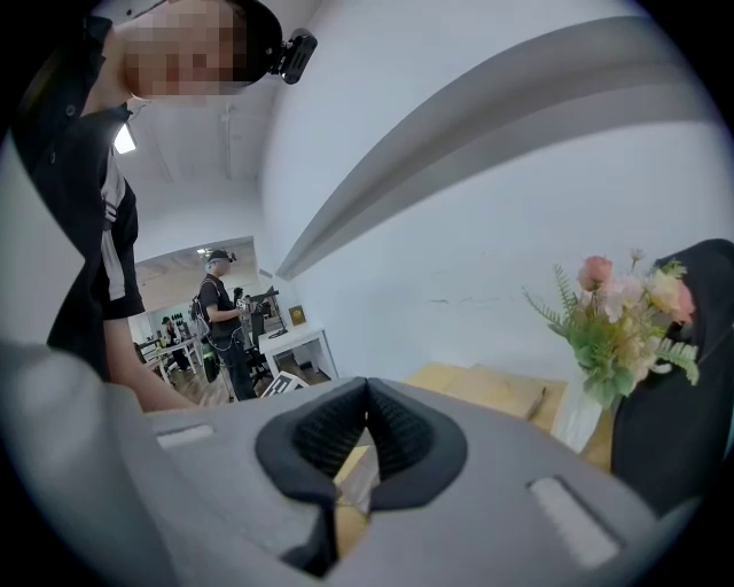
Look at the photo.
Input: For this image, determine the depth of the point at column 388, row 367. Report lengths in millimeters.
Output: 930 mm.
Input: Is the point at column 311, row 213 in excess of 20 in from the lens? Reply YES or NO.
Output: YES.
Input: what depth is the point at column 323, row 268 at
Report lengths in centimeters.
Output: 129.1 cm.
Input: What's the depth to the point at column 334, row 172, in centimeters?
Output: 60.9 cm.
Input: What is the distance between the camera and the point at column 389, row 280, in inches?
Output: 29.8 in.
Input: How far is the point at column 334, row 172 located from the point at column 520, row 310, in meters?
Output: 0.792 m.
